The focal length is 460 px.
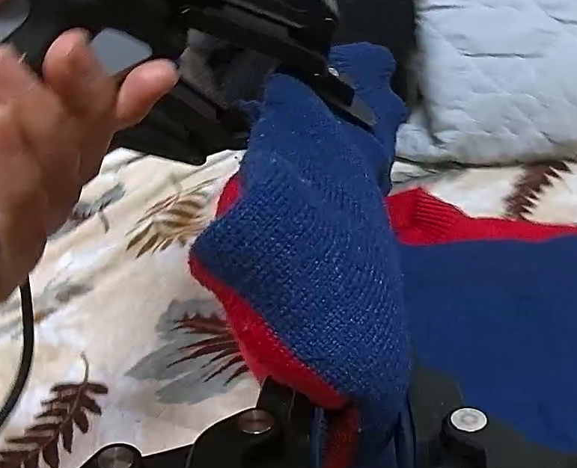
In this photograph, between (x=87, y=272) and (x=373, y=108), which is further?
(x=87, y=272)

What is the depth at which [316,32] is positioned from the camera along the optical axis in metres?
0.174

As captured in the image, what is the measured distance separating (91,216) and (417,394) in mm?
579

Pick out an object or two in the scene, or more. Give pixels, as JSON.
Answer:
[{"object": "cable", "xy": [1, 420]}]

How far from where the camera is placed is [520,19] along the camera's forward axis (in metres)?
0.370

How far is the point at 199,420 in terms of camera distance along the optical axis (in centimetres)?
27.3

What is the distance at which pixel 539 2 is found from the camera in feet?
1.184

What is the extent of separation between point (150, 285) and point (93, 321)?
2.59 inches

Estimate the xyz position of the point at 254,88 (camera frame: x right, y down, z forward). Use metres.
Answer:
(-0.045, -0.178, 0.547)

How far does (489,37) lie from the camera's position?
0.385 m

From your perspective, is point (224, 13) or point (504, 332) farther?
point (504, 332)

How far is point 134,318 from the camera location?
38.4 cm

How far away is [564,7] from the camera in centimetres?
35.1

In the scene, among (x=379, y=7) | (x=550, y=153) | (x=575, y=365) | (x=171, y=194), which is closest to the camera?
(x=575, y=365)

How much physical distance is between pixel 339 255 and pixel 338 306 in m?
0.010

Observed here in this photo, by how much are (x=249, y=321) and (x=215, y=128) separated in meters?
0.149

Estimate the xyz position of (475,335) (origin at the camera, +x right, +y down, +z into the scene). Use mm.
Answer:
(102, 57, 235)

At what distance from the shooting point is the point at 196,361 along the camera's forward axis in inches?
12.72
